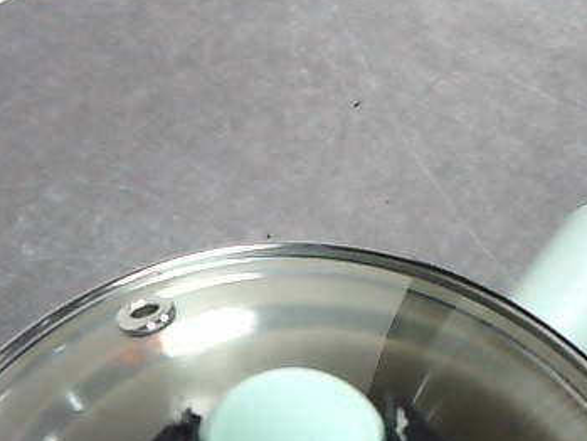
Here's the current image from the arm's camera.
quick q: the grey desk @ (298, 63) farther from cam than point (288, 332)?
Yes
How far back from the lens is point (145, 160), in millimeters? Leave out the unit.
442
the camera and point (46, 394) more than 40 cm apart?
No
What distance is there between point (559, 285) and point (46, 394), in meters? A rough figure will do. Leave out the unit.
0.14
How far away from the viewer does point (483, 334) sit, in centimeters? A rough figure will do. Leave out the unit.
17
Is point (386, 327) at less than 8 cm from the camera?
No
